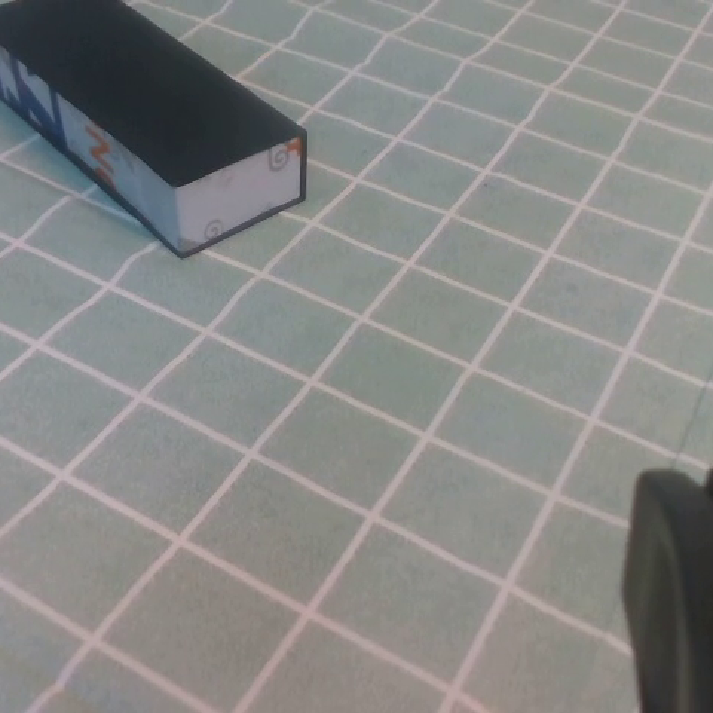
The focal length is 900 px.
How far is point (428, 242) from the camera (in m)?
0.407
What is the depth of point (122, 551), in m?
0.290
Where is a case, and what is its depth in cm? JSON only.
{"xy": [144, 112], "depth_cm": 39.3}
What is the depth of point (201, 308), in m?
0.369
